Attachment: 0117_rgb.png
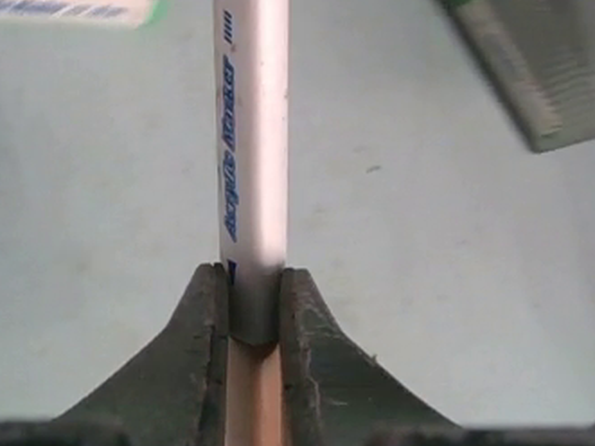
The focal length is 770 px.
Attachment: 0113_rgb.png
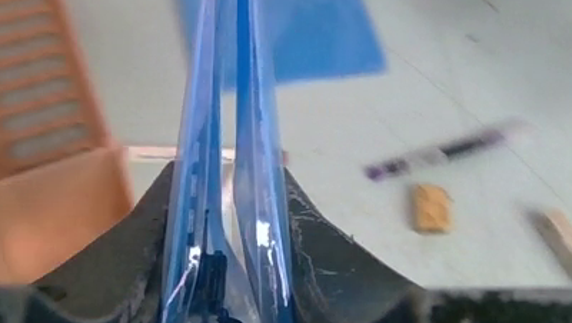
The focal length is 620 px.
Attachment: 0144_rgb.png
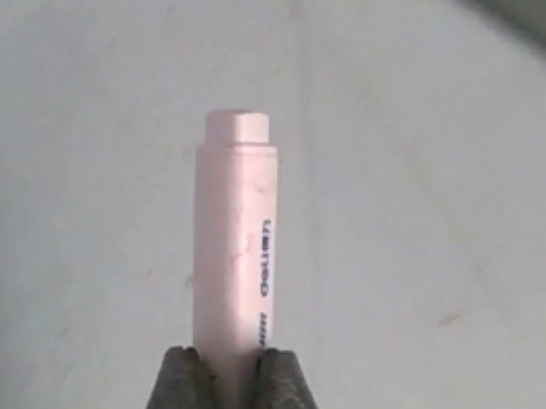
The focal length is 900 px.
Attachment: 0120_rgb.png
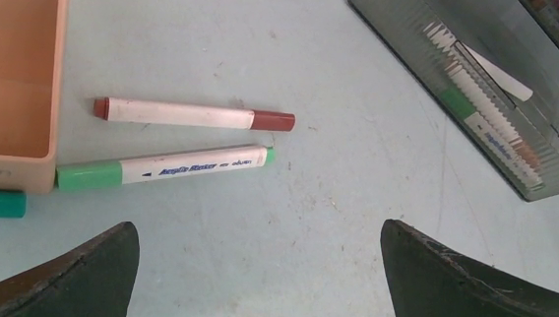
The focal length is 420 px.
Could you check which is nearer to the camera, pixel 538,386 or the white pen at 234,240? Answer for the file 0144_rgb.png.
the white pen at 234,240
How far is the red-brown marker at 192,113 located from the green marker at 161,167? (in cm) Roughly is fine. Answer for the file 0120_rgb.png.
around 4 centimeters
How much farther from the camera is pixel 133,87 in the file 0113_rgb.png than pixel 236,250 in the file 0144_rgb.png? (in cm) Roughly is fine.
34 centimeters
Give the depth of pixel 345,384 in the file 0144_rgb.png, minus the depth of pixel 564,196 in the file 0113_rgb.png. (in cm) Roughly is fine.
-25 centimeters
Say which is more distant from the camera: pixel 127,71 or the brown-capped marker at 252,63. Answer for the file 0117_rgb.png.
pixel 127,71
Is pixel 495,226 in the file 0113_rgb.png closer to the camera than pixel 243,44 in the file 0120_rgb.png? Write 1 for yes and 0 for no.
0
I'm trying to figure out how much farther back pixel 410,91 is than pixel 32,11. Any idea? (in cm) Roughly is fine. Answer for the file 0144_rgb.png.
around 4 centimeters
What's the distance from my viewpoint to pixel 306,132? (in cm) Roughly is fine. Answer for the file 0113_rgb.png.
around 48 centimeters
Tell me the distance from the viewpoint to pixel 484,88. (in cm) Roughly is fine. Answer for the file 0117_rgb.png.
around 42 centimeters
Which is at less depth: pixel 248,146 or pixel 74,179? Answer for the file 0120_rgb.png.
pixel 74,179
